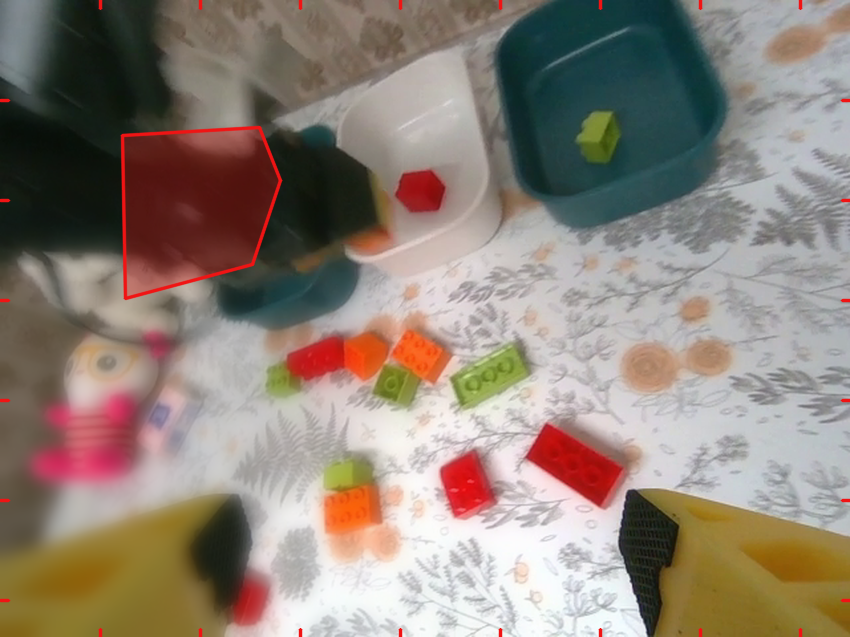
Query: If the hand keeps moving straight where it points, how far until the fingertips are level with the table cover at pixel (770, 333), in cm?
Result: About 24.6 cm, forward only.
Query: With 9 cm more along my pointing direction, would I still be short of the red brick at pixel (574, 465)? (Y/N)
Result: Y
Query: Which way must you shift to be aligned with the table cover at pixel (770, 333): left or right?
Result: My answer: right.
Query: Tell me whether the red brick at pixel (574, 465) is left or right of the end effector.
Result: My answer: right.
